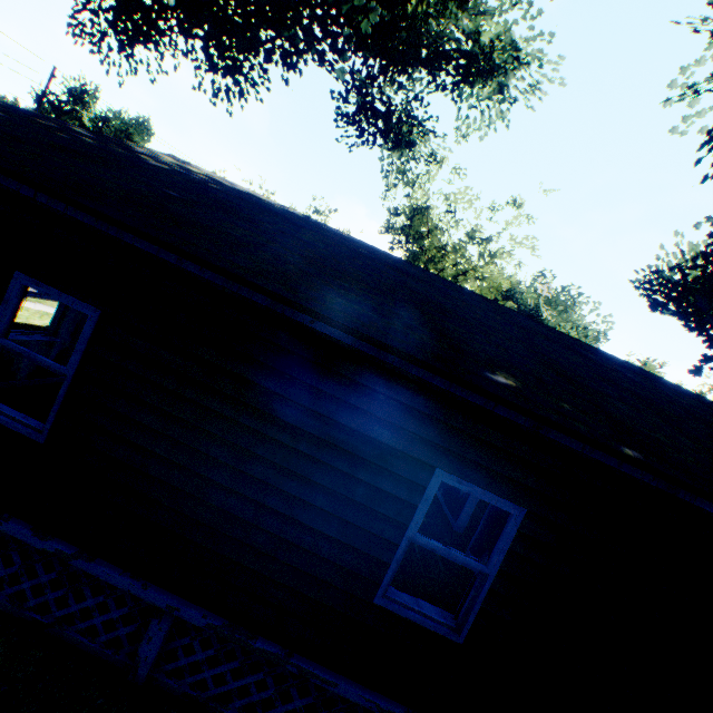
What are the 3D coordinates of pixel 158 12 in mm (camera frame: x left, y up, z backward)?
(11588, 20140, -20891)

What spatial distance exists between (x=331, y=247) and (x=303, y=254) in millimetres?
1587

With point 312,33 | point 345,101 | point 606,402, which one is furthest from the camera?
point 345,101

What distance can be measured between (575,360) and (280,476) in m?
4.61

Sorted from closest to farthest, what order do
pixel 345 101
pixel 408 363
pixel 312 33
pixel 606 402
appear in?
pixel 408 363 → pixel 606 402 → pixel 312 33 → pixel 345 101

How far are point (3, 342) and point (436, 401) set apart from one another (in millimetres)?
4733

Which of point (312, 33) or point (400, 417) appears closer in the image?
point (400, 417)

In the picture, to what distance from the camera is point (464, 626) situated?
379 centimetres

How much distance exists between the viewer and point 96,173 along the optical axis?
353cm

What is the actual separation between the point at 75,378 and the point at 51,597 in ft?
8.24

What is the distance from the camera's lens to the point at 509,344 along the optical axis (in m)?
4.32

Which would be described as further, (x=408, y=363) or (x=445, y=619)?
(x=445, y=619)

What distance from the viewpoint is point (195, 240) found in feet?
9.21

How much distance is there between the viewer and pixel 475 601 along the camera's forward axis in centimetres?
381

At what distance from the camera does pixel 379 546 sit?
381 centimetres

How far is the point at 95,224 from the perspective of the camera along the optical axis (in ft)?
8.51

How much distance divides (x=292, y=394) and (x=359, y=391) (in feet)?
2.35

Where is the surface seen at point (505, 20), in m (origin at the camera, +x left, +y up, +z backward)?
(-8.29, 18.73, -19.88)

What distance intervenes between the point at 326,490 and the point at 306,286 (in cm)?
220

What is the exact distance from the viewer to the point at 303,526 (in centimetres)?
383

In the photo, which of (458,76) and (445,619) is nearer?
(445,619)

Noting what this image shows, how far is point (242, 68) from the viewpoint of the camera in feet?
70.8

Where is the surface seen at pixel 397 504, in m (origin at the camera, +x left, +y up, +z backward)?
(-0.43, -1.57, -3.79)
